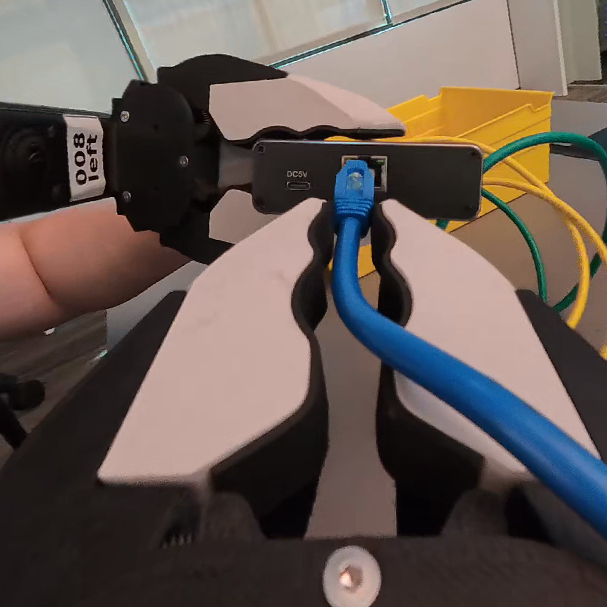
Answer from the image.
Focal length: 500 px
closer one (pixel (140, 392), the switch at (421, 177)): pixel (140, 392)
closer one (pixel (465, 436), pixel (98, 40)): pixel (465, 436)
closer one (pixel (306, 82), pixel (445, 388)): pixel (445, 388)
closer one (pixel (412, 114), pixel (171, 28)): pixel (412, 114)
